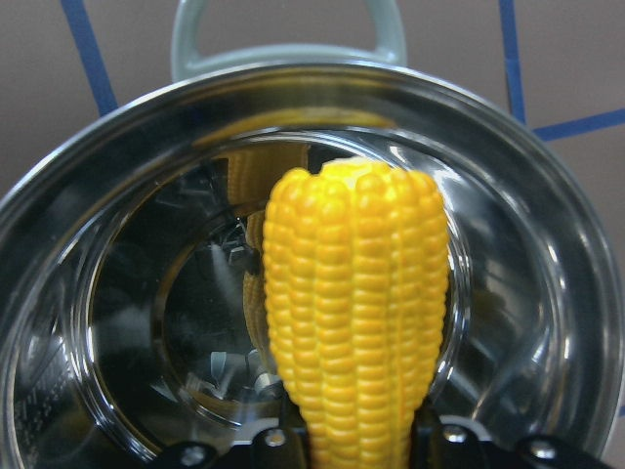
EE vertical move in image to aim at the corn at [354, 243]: Up.
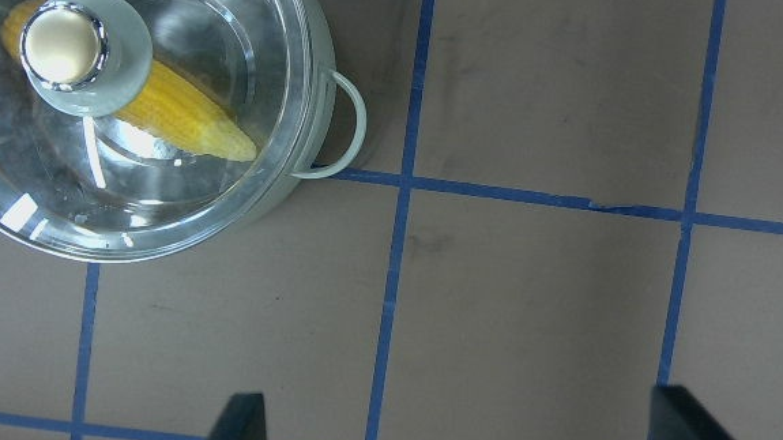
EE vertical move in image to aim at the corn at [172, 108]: Up.
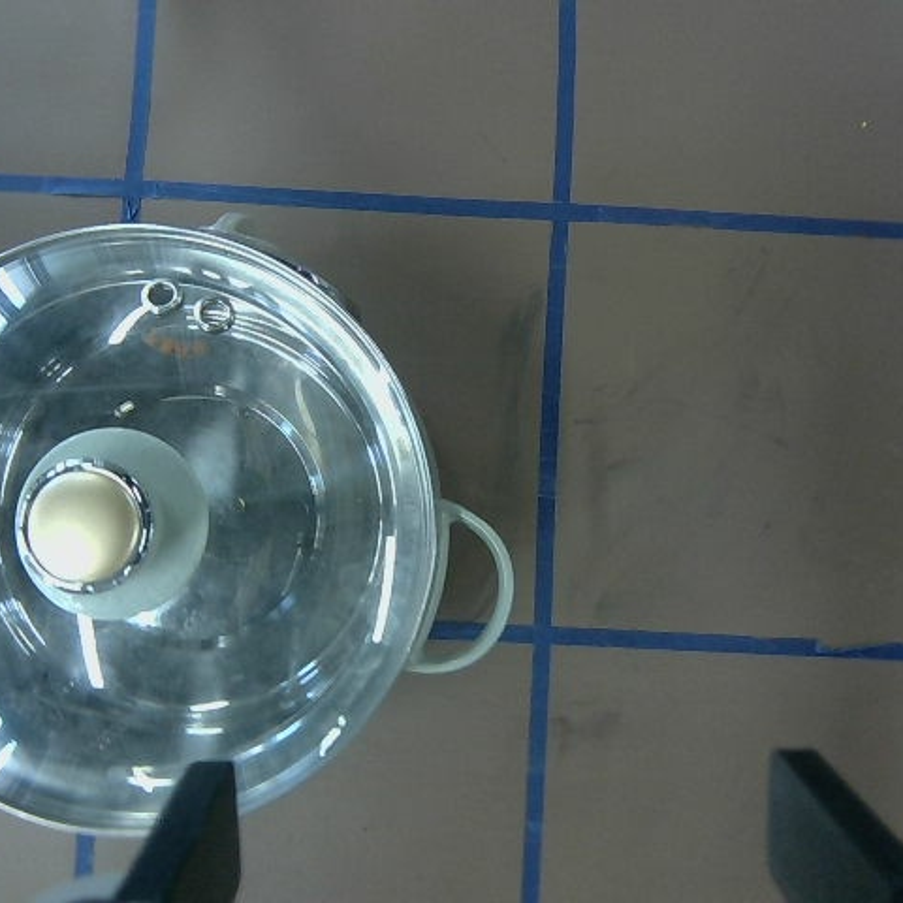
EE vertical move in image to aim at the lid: Up.
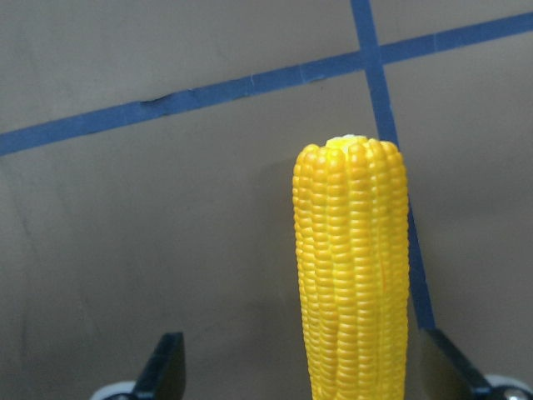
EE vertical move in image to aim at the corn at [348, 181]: Up.
